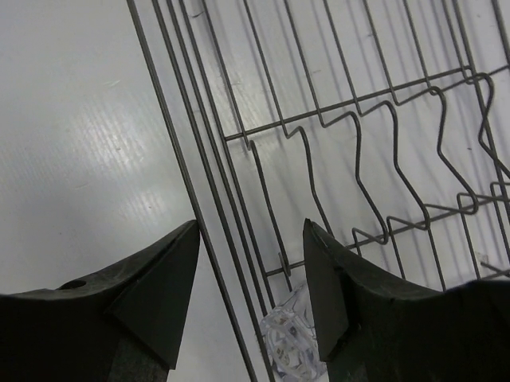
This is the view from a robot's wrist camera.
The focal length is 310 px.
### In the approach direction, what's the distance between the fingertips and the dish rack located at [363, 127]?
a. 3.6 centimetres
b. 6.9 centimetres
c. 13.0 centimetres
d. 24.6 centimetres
c

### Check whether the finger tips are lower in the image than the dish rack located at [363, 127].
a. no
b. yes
b

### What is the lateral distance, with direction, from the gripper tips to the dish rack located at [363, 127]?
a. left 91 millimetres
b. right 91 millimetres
b

